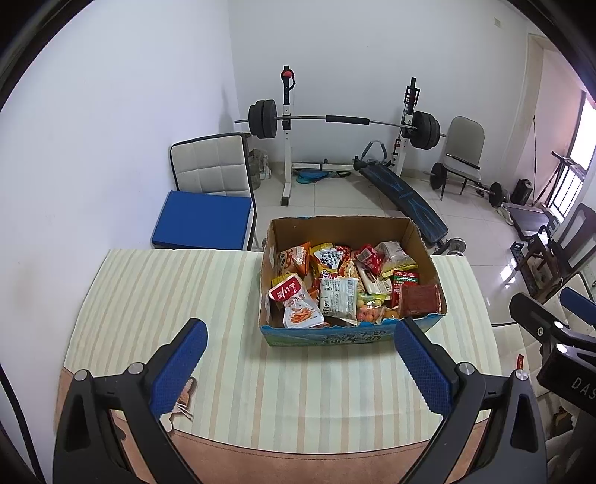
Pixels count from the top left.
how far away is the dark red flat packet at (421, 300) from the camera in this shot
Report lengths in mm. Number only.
395

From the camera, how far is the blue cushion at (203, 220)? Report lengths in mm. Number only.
982

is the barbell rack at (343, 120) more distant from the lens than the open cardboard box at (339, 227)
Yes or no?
yes

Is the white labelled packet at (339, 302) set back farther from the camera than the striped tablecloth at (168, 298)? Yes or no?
no

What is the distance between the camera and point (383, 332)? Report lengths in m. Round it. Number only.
0.38

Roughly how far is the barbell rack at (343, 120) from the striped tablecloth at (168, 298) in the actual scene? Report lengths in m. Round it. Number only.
1.68

